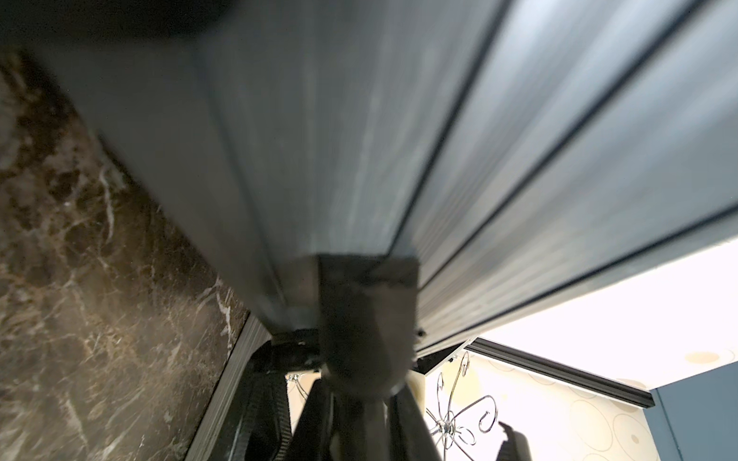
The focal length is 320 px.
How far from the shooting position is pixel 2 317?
0.084 meters

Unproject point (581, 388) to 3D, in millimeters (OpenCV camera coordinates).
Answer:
(531, 369, 840)

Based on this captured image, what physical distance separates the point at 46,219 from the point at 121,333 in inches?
2.60

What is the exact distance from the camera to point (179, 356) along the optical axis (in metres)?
0.194

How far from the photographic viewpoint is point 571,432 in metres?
0.785

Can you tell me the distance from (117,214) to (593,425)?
40.78 inches

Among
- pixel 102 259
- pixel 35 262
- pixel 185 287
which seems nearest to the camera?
pixel 35 262

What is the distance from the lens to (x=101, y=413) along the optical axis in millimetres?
136

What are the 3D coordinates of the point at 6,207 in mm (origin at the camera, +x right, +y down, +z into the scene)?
(-93, -6, 77)

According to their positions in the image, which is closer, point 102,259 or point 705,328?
point 102,259

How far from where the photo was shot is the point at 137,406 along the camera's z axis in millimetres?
163

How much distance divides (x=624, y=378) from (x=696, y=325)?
257mm

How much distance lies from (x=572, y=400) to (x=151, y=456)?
37.13 inches

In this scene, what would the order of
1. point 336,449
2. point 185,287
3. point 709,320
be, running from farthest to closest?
1. point 709,320
2. point 185,287
3. point 336,449

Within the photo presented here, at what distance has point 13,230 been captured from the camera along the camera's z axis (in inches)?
3.16

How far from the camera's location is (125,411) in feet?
0.504

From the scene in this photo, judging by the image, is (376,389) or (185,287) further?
(185,287)

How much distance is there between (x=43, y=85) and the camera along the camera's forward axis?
0.077 metres

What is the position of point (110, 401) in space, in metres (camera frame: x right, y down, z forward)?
(-0.116, 0.072, 0.140)

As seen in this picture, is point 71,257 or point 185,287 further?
point 185,287

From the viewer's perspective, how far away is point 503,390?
0.811 metres

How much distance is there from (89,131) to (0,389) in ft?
0.246
